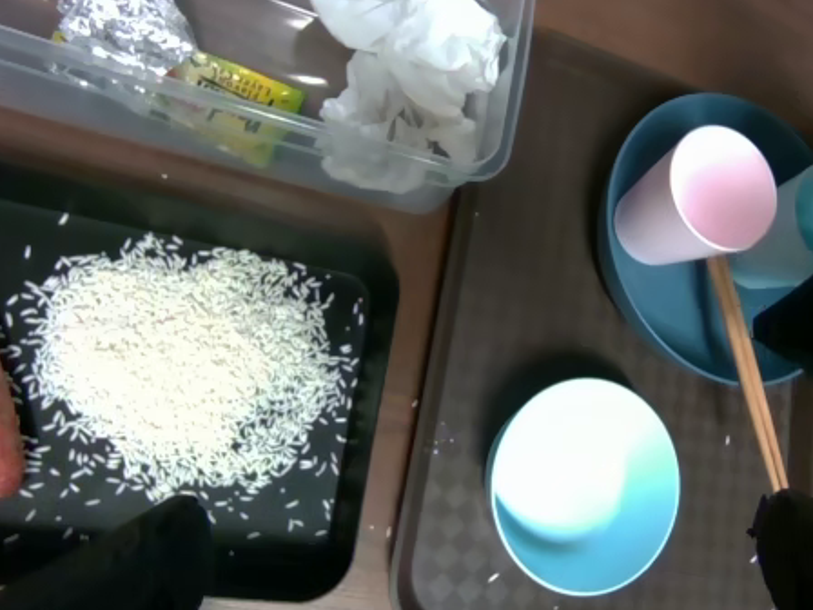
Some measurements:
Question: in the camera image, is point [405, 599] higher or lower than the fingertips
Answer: lower

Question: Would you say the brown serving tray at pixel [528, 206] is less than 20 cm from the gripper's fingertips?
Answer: no

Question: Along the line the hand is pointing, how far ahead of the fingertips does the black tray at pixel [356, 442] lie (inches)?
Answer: around 7.9 in

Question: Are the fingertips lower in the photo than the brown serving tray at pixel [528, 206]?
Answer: yes

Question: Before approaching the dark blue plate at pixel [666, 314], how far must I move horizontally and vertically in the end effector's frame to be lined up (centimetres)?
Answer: 13.2 cm to the right; 11.0 cm down

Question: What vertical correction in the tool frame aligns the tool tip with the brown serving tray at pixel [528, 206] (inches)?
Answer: 1.4 in down

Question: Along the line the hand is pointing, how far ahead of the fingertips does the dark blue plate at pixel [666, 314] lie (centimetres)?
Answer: around 30.5 cm

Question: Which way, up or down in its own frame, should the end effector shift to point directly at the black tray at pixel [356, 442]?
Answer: down

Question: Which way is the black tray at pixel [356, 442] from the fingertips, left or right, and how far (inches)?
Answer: 2.8 in to the left

